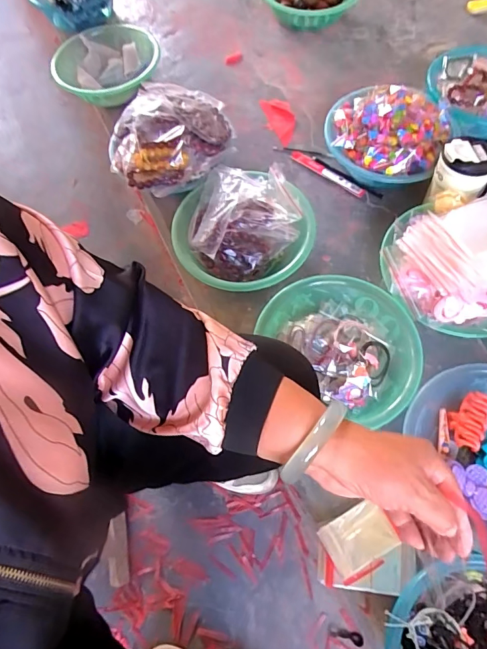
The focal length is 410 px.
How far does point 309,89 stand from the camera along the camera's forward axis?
95.6 cm

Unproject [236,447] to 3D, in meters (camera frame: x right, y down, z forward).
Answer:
(-0.006, 0.103, 0.341)

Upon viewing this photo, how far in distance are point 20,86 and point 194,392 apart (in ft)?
5.10

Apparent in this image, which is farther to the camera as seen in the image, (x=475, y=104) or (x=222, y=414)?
(x=475, y=104)

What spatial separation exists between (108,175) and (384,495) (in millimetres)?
1136

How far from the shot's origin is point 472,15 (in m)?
1.05

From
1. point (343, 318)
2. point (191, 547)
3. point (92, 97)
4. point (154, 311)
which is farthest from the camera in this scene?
point (92, 97)

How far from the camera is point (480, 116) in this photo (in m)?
0.78

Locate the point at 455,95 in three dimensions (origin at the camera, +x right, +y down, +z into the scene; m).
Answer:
(0.403, -0.435, 0.776)

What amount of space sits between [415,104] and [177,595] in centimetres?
96.7

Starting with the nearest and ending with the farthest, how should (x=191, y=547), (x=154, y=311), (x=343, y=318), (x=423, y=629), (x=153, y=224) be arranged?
(x=154, y=311)
(x=423, y=629)
(x=343, y=318)
(x=191, y=547)
(x=153, y=224)

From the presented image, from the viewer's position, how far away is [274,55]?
1.02 m

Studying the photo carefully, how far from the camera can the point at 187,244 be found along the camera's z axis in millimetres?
697

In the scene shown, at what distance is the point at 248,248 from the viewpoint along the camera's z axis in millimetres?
707

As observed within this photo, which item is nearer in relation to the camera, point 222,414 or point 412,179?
point 222,414

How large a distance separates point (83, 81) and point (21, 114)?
56.3 centimetres

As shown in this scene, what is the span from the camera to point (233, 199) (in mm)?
688

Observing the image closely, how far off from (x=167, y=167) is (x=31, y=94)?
98.9 cm

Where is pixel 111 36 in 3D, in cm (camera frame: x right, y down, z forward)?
(-33.0, -72.1, 102.3)

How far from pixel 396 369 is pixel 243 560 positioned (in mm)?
422

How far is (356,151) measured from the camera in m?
0.76

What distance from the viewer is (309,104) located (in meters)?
0.93

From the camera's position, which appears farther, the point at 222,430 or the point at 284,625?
the point at 284,625
